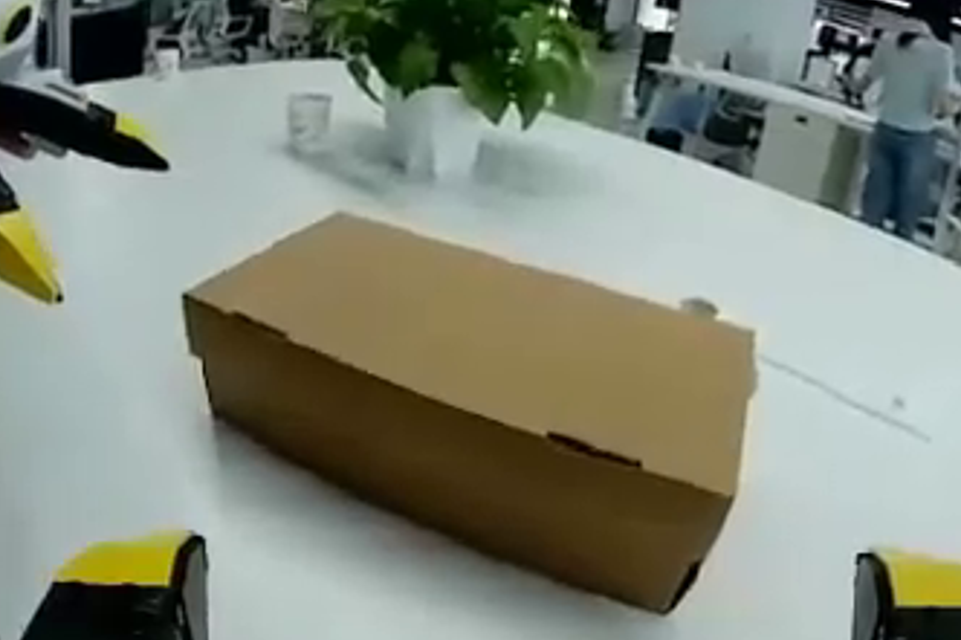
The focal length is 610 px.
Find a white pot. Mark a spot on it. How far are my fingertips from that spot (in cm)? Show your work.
Where the fingertips would meet: pixel (580, 516), depth ≈ 12.8 cm
White pot: pixel (435, 128), depth ≈ 80.8 cm
Ahead = object depth − fingertip depth = 80.8 − 12.8 = 68.0 cm
Right of the fingertips ≈ -13.8 cm
Down from the fingertips ≈ -24.2 cm
Distance = √(ahead² + right² + down²) = √(68.0² + (-13.8)² + (-24.2)²) = 73.5 cm
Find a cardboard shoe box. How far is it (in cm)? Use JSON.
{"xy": [545, 418], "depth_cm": 25.5}
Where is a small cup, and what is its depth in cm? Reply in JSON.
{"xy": [308, 114], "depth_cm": 84.7}
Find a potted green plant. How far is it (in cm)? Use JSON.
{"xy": [461, 44], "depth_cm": 73.9}
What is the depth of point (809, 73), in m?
4.90
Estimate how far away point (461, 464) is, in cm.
26.9
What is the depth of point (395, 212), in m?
0.70
